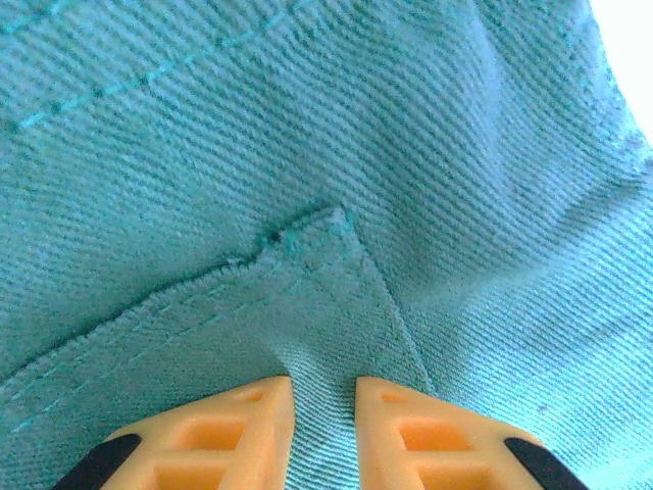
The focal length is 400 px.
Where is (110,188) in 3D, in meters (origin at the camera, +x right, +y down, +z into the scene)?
(-0.033, -0.009, 0.062)

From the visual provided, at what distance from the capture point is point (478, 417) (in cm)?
7.0

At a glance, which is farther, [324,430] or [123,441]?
[324,430]

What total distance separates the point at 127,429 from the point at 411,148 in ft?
0.220

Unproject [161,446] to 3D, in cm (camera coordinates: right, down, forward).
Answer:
(-2.4, 3.0, 6.1)

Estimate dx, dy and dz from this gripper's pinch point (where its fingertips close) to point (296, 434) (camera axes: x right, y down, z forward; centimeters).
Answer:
(-0.6, 0.6, -0.7)

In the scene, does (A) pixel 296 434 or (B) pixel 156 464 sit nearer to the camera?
(B) pixel 156 464

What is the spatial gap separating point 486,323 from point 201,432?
2.48 inches

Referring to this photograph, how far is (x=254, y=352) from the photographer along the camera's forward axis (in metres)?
0.081

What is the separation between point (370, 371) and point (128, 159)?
0.063 metres

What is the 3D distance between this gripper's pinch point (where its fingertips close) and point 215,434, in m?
0.029

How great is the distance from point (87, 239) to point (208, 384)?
3.6cm

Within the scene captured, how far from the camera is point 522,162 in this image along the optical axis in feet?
0.256

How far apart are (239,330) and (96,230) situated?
0.031m

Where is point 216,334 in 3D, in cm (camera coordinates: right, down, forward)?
(-2.0, 1.6, 7.7)

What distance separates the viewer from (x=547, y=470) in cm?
5.6

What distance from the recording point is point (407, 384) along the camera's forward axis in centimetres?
8.9

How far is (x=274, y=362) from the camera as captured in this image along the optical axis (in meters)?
0.083

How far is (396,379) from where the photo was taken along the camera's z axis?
88mm

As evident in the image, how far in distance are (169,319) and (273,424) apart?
2.7 centimetres

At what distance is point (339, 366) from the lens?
0.284 ft

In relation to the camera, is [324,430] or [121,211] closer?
[121,211]

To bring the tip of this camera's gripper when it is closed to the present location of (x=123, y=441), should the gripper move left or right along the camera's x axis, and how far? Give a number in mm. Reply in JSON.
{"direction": "left", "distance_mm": 31}

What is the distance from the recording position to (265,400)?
76 mm
